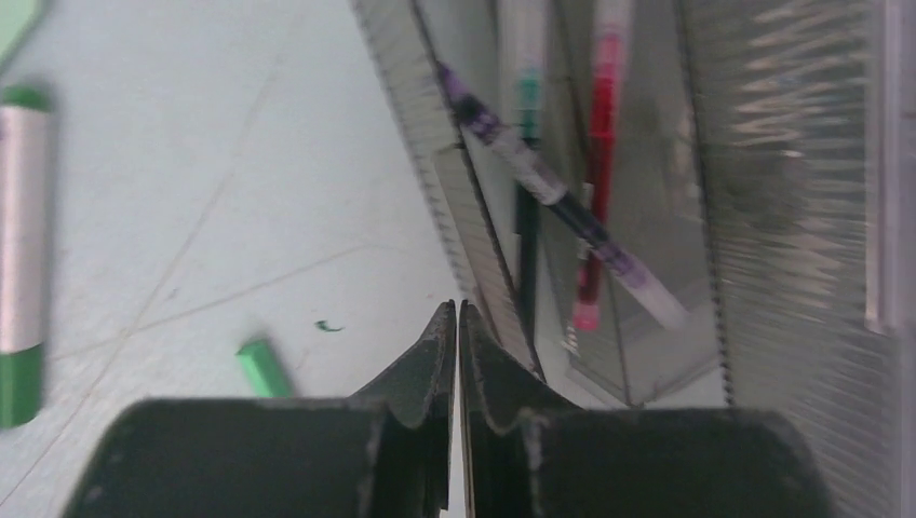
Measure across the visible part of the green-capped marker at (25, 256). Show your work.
Real span ≈ 12.2 cm
Edge pixels: (25, 86), (25, 422)
Span in pixels = 422 - 86 = 336 px
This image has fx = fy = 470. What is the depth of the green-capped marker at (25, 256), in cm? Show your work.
Depth = focal length * real span / span in pixels = 470 * 12.2 / 336 = 17.1 cm
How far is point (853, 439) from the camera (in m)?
0.13
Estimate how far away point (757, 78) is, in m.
0.12
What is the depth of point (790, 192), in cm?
11.8
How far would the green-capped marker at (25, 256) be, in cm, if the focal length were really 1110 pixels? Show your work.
Depth = focal length * real span / span in pixels = 1110 * 12.2 / 336 = 40.3 cm
